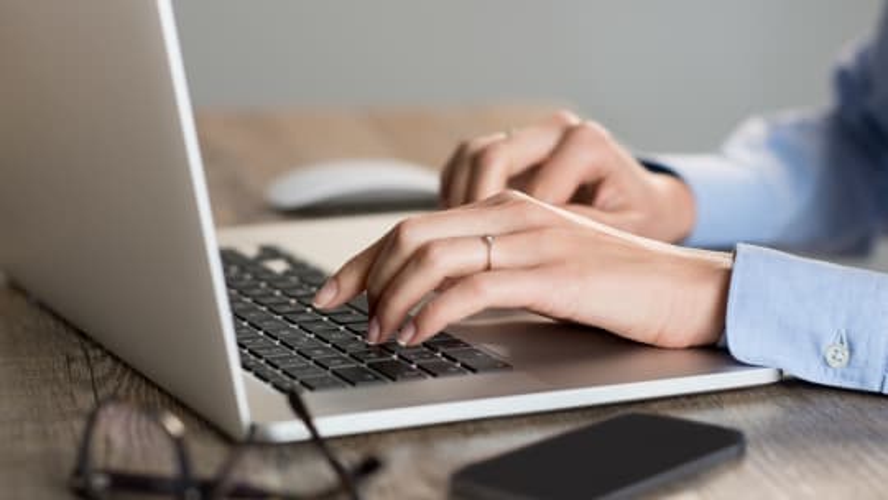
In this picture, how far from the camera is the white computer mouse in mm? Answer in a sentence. Relative to the camera, the white computer mouse sits at a depth of 1200 mm.
